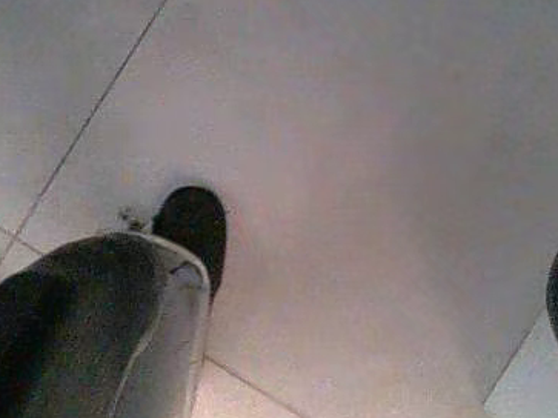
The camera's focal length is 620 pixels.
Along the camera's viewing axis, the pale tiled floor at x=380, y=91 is 61.3 centimetres out.
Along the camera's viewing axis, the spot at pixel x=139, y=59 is 60.6 centimetres out.
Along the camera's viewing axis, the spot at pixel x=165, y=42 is 60.6 centimetres out.
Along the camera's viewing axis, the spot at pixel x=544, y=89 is 61.8 centimetres out.
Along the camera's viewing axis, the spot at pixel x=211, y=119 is 61.1 centimetres out.
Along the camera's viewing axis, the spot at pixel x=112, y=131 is 60.9 centimetres out.
